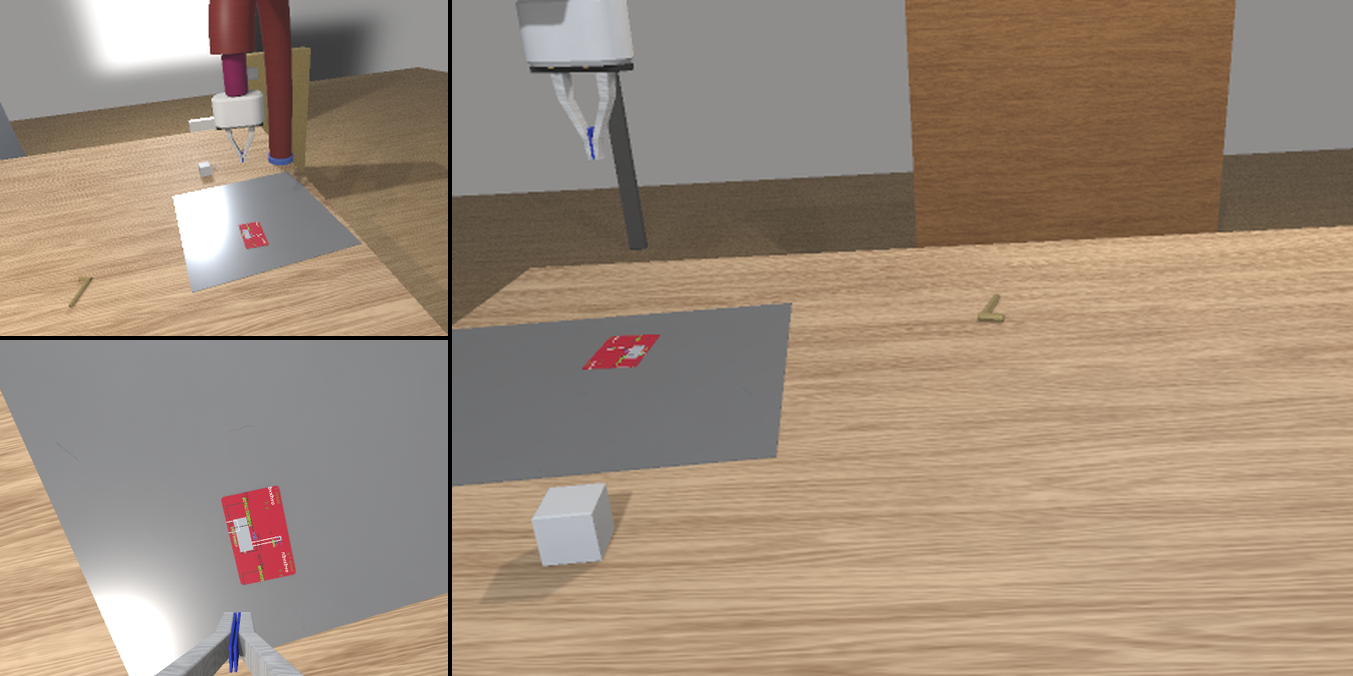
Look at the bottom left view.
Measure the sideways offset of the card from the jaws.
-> 0.9 cm right.
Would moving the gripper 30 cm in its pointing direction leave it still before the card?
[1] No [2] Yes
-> 1
